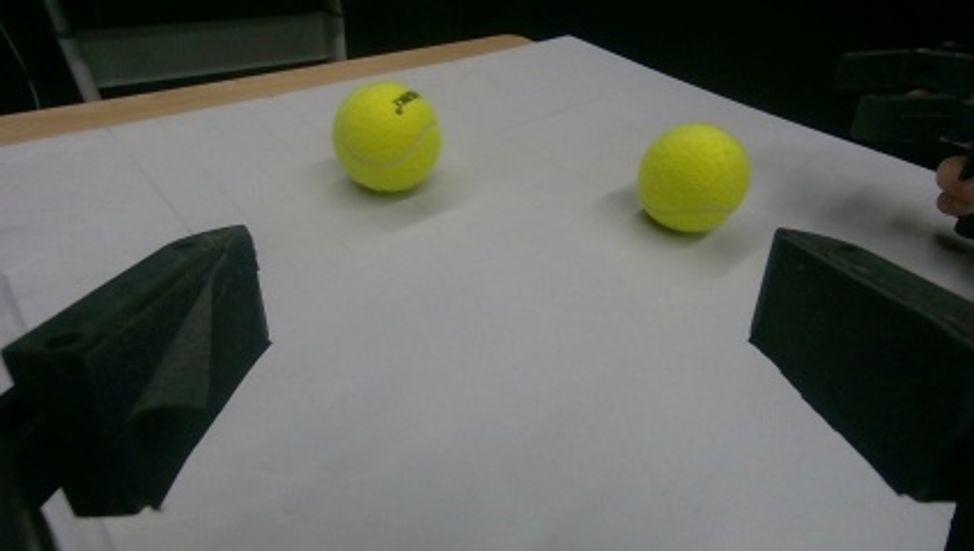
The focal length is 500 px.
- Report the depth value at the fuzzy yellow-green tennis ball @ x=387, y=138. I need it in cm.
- 28.9cm
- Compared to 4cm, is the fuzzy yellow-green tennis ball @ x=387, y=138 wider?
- Yes
